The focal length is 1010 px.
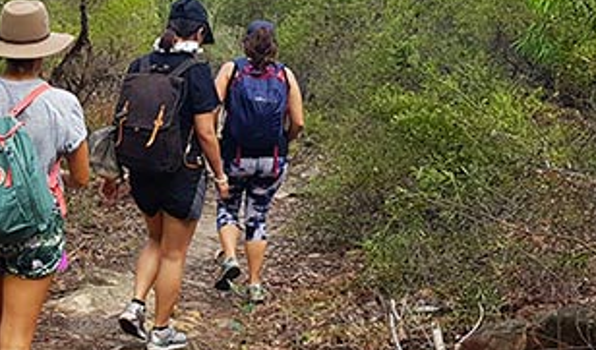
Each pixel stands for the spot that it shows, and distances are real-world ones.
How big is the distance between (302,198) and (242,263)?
1712 millimetres

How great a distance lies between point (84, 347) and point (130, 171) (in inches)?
41.5

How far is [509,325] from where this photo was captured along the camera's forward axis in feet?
13.6

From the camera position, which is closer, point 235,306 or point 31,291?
point 31,291

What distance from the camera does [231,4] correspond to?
21.6m

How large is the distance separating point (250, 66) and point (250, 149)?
46 cm

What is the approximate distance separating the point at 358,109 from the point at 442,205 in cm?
400

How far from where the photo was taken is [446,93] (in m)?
7.48

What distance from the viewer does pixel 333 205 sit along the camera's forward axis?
7573mm

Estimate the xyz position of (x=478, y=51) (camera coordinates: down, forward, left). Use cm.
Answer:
(-125, 1054, -178)

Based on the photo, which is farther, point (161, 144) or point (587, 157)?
point (587, 157)

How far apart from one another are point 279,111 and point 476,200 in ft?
3.77

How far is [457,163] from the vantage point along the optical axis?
21.3 ft

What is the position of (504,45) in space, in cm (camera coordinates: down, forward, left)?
(-134, 1084, -208)

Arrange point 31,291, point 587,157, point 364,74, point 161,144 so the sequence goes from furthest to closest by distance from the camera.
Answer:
point 364,74 > point 587,157 > point 161,144 > point 31,291

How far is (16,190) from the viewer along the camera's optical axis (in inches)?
135

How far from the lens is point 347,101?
11432mm

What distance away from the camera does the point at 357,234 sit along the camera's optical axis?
726 centimetres

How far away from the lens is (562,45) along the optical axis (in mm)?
9424

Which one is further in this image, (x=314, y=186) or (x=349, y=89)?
(x=349, y=89)

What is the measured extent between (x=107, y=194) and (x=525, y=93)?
4.97 metres

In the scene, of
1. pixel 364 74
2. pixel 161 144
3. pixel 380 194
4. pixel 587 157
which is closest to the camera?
pixel 161 144

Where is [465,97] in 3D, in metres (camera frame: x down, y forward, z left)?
(-0.51, 6.84, -1.07)
